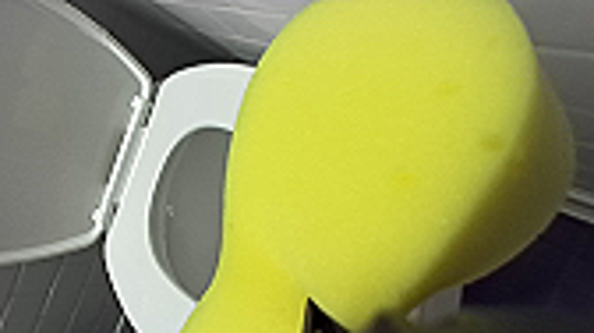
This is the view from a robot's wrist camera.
how far apart the point at <26, 178> and the point at <592, 281>
Measure in cm. 87.4
Does the point at <26, 178> fall at a range of less than 20 cm from the camera? Answer yes or no. no
At what distance from the camera does the point at <185, 86> appear, in cm? 46.3
What is the distance between the camera and the point at <37, 232>, in cm? 45.4
distance from camera to the point at <157, 115>, in cm? 48.5
Depth of the point at <143, 249> from the viewer, in cm? 45.6
